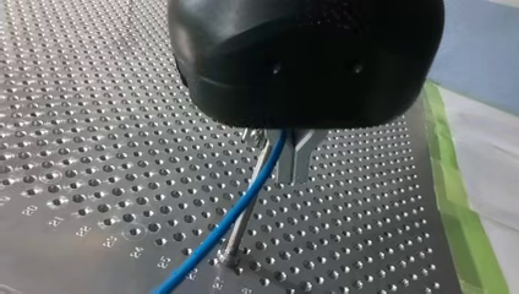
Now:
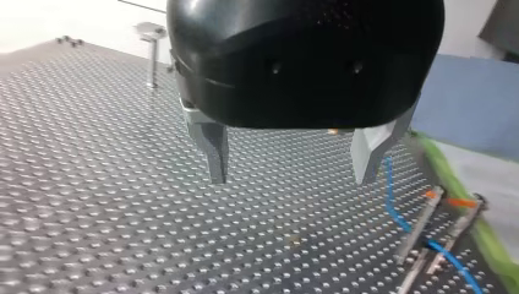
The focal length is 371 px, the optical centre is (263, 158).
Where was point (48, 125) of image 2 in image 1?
out of view
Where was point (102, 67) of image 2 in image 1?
out of view
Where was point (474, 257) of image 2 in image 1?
[423, 194]
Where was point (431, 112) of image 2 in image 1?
[449, 58]
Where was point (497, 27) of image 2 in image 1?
out of view
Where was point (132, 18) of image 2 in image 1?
out of view
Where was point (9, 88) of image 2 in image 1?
out of view
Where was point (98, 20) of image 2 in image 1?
out of view
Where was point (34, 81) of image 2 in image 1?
out of view
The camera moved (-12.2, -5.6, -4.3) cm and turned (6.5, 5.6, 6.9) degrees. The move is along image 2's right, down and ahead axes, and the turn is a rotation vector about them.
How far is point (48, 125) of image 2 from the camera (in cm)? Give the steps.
In image 1: out of view, so can't triangulate
Estimated depth: about 50.0 cm
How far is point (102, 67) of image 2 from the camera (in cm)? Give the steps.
In image 1: out of view, so can't triangulate
Estimated depth: about 73.2 cm
